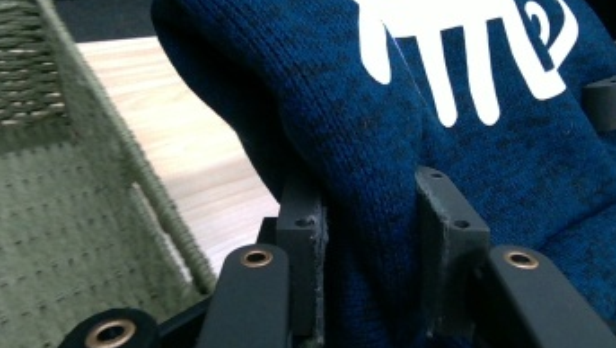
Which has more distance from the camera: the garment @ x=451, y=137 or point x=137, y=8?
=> point x=137, y=8
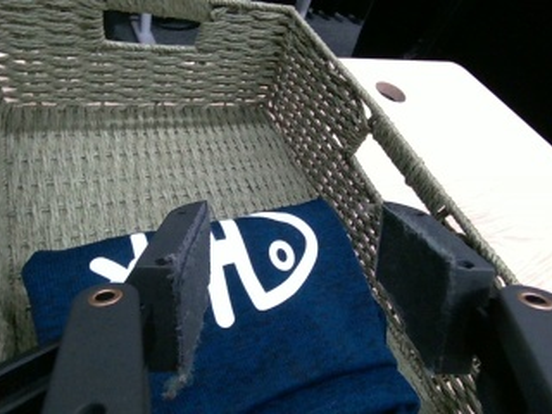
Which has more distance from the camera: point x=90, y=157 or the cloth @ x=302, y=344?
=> point x=90, y=157
